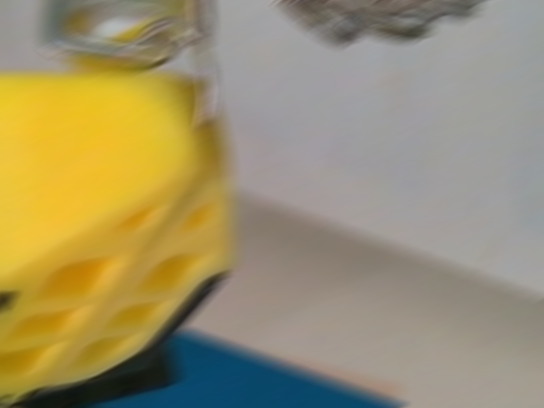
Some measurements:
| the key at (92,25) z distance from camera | 99mm |
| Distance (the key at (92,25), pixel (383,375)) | 629mm |
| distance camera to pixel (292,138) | 576mm |
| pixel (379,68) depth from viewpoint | 494mm |
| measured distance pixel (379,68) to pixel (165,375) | 368mm |
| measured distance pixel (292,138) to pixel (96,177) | 490mm |
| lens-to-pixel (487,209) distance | 601mm |
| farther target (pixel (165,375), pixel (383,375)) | pixel (383,375) |
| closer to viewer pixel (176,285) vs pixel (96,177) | pixel (96,177) |
